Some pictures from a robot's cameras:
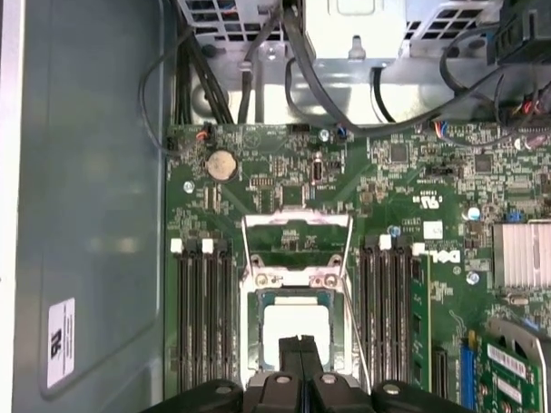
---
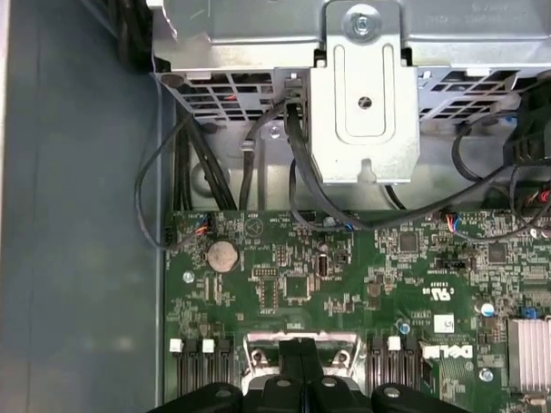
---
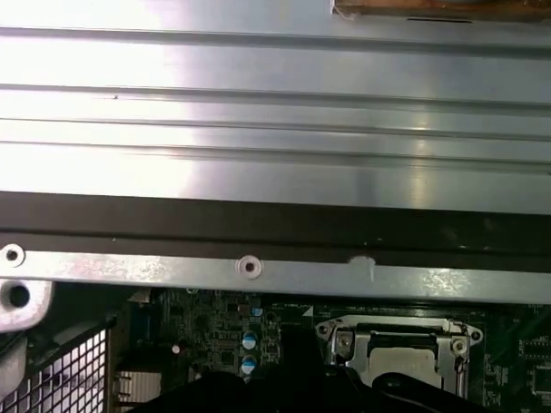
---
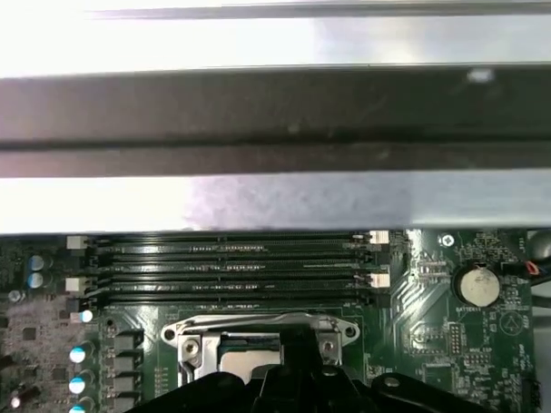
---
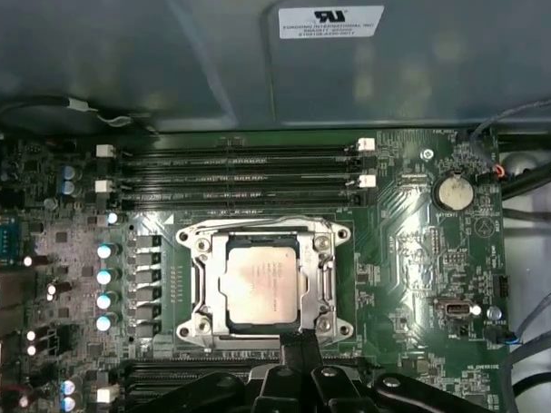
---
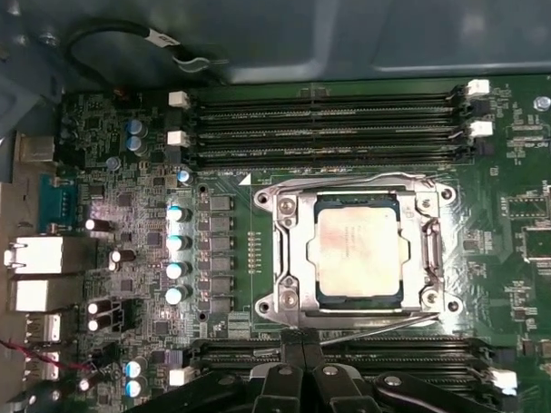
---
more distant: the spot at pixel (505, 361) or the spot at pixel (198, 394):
spot at pixel (505, 361)
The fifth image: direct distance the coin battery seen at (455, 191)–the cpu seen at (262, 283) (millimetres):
124
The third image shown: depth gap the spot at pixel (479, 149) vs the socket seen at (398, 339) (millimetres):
37
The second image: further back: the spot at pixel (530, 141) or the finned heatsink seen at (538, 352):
finned heatsink seen at (538, 352)
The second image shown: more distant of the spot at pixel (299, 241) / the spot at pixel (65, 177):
spot at pixel (299, 241)
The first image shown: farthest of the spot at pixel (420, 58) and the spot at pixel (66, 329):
spot at pixel (420, 58)
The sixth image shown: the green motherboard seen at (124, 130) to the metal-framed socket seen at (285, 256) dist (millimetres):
112
